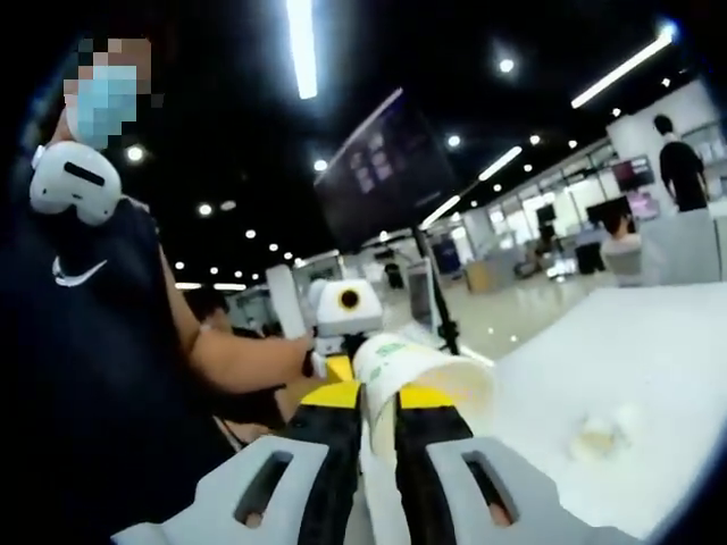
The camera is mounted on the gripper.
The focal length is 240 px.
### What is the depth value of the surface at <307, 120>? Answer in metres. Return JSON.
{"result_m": 2.05}

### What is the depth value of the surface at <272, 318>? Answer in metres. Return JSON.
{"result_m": 5.72}

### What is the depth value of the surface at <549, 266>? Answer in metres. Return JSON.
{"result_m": 4.48}

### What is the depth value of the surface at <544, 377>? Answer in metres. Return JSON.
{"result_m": 0.48}

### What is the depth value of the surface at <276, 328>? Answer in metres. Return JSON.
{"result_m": 5.73}

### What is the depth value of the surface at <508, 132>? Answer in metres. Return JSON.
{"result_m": 3.02}

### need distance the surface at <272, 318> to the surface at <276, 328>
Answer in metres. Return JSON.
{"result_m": 0.29}

